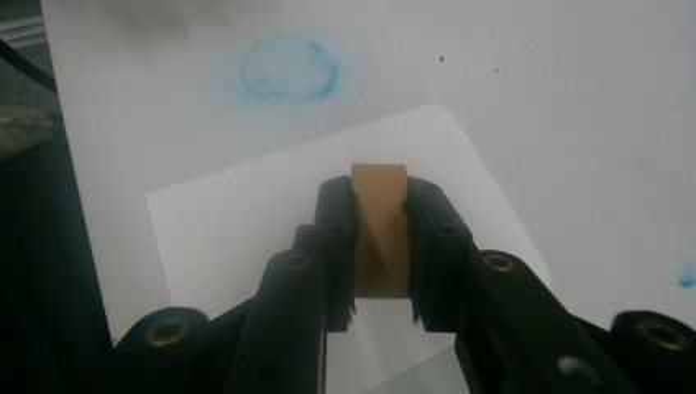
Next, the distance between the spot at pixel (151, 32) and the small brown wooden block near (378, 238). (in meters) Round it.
0.17 m.
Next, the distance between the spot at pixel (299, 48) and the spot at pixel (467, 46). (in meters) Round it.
0.09 m.
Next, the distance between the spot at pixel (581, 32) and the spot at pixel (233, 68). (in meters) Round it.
0.20 m.
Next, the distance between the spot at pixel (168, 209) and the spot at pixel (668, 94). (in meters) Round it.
0.27 m.
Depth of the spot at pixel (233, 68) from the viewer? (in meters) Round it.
0.18 m.
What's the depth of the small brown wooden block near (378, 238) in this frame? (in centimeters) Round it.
10 cm.
